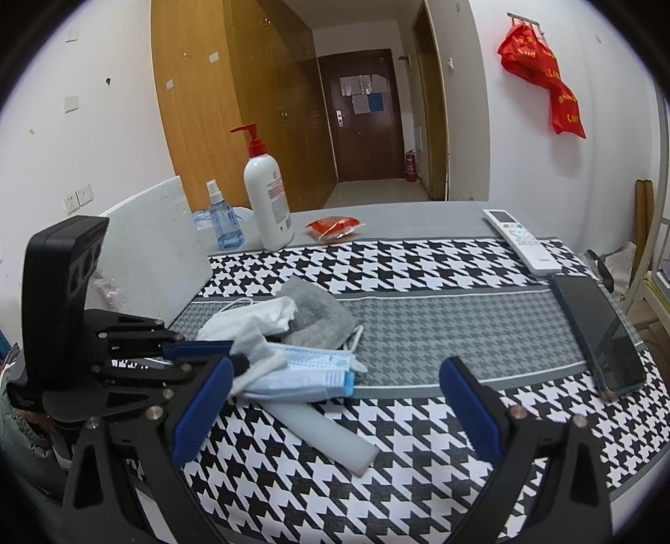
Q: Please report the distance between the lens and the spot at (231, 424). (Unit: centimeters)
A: Somewhere near 16.4cm.
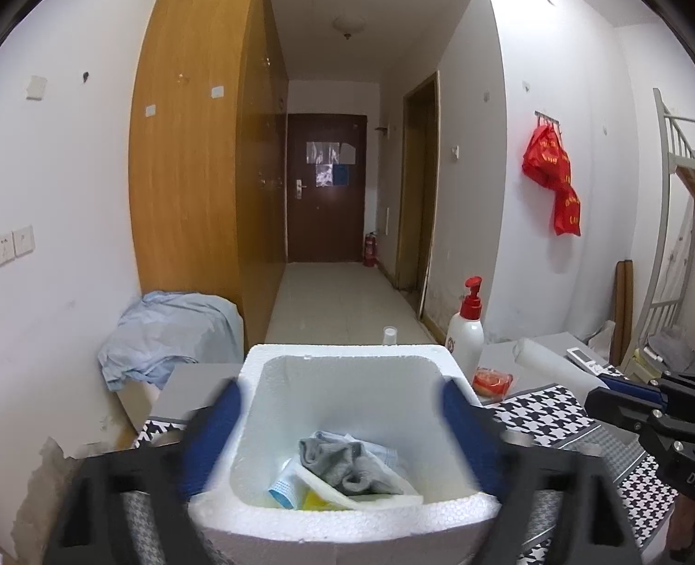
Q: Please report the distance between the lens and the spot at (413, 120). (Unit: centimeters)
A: Somewhere near 238.8cm.
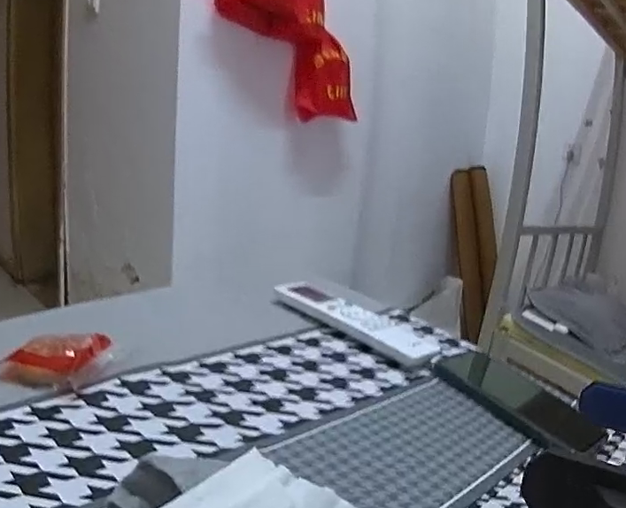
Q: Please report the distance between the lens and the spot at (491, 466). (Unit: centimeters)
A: Somewhere near 35.4cm.
